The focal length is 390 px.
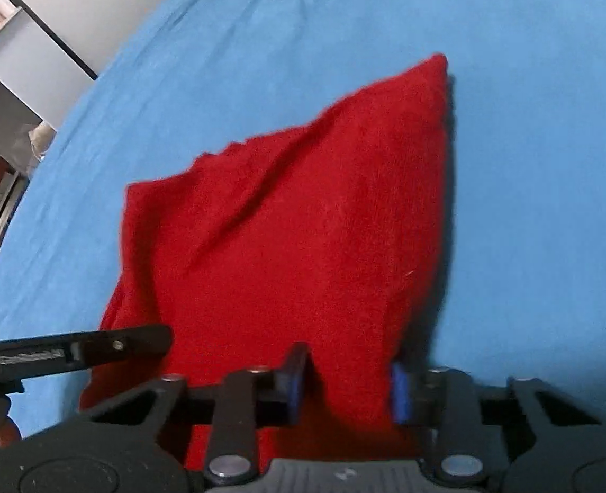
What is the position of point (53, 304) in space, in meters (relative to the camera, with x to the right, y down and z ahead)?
(-0.275, 0.059, 0.364)

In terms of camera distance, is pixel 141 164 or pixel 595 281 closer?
pixel 595 281

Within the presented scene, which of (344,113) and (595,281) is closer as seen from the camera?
(595,281)

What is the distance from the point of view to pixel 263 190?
0.222 meters

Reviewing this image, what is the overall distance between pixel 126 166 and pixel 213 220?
256mm

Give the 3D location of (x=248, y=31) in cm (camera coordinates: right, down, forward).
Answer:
(-7.7, -28.0, 45.6)

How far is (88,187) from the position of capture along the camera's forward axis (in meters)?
0.450

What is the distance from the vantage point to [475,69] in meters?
0.233

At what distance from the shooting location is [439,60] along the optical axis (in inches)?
8.82

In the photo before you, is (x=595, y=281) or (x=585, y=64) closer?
(x=595, y=281)

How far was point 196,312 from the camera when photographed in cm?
20.6

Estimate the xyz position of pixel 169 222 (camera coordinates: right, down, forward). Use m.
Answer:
(-0.087, -0.016, 0.246)

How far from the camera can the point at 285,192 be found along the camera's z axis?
215 mm

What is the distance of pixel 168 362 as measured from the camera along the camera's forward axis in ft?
0.653

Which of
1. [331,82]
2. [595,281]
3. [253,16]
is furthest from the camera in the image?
[253,16]

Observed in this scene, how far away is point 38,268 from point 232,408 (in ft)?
1.592

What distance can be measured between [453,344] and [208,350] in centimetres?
11.8

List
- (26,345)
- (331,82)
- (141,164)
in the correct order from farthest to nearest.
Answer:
(141,164) > (331,82) > (26,345)

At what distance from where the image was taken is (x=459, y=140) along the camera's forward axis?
20.9cm

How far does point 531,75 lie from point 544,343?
0.575 ft

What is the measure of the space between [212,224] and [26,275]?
1.310ft

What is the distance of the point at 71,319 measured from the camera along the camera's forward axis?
32.9 centimetres

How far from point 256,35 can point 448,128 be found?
0.322 meters
